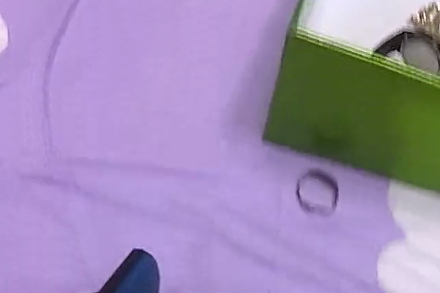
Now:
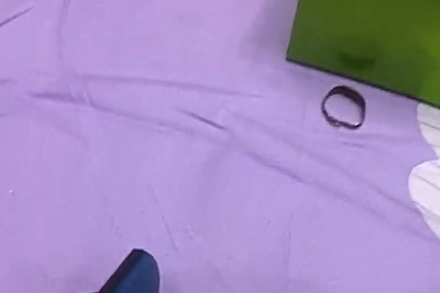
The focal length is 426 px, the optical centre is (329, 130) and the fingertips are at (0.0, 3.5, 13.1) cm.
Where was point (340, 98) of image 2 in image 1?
[314, 181]
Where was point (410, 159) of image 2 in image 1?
[380, 242]
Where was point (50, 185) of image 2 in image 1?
[44, 270]
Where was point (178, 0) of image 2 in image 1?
[157, 73]
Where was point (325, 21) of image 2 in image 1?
[300, 109]
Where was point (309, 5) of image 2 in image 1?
[285, 96]
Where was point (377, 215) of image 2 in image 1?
out of view
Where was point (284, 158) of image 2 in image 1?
[260, 247]
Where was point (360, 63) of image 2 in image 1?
[335, 143]
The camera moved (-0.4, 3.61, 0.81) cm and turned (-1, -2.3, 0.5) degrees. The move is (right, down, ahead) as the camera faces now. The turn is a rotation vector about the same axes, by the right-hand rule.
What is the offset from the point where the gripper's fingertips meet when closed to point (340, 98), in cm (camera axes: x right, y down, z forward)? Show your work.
Match in image 1: (314, 181)
Lens distortion: small
Corrected for the turn = (314, 181) rotated by (1, 2.3, -0.5) degrees = (332, 173)
Parallax in y = 173 - 98 = 75 px
Pixels from centre = 173 - 130 = 43 px
Depth = (focal length · move down - pixels from centre · move ahead) / parallax = (426 · 3.61 - 43 · 0.81) / 75 = (1537.86 - 34.83) / 75 = 1503.03 / 75 = 20.0 cm
Right of the camera = (x - centre x) · depth / focal length = (340 - 329) · 20.0 / 426 = 0.5 cm
Down from the camera = (y - centre y) · depth / focal length = (98 - 130) · 20.0 / 426 = -1.5 cm
Offset = (right, down, depth) - fingertips = (0.5, -1.5, 20.0) - (0.0, 3.5, 13.1) = (0.5, -5.0, 6.9) cm
If I closed now, would that point be between the fingertips? no
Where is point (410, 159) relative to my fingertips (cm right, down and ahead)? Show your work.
Match in image 1: (380, 242)
Lens distortion: small
Corrected for the turn = (380, 242) rotated by (1, 2.3, -0.5) degrees = (398, 234)
Parallax in y = 234 - 159 = 75 px
Pixels from centre = 234 - 130 = 104 px
Depth = (focal length · move down - pixels from centre · move ahead) / parallax = (426 · 3.61 - 104 · 0.81) / 75 = (1537.86 - 84.24) / 75 = 1453.62 / 75 = 19.4 cm
Right of the camera = (x - centre x) · depth / focal length = (410 - 329) · 19.4 / 426 = 3.7 cm
Down from the camera = (y - centre y) · depth / focal length = (159 - 130) · 19.4 / 426 = 1.3 cm
Offset = (right, down, depth) - fingertips = (3.7, 1.3, 19.4) - (0.0, 3.5, 13.1) = (3.7, -2.2, 6.3) cm
If I closed now, would that point be between the fingertips? no
